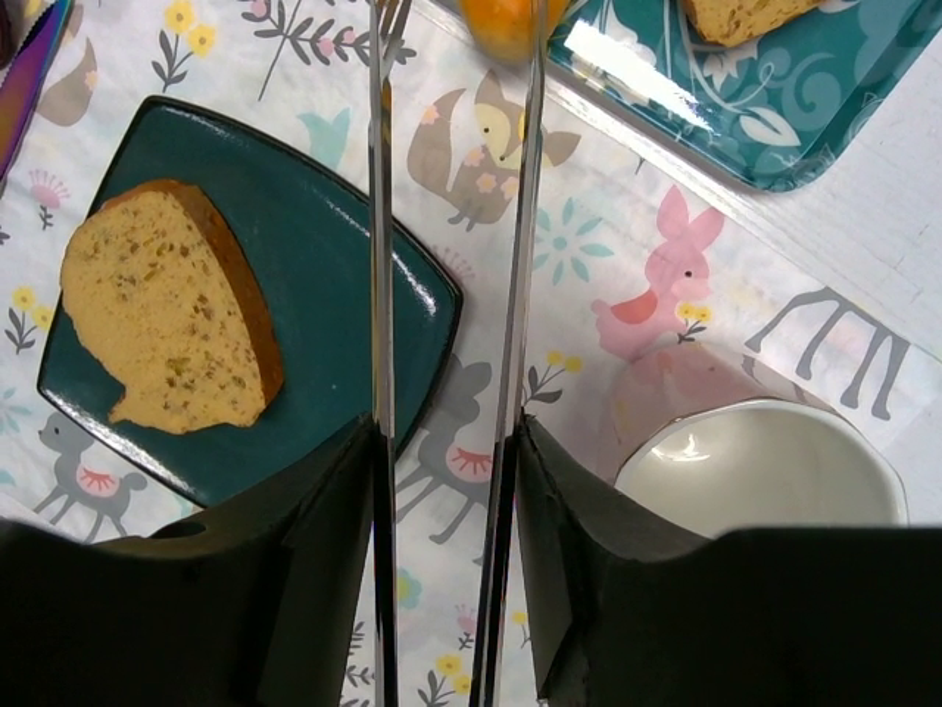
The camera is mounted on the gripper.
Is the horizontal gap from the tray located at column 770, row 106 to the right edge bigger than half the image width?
no
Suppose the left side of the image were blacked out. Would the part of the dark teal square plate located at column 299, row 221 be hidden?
yes
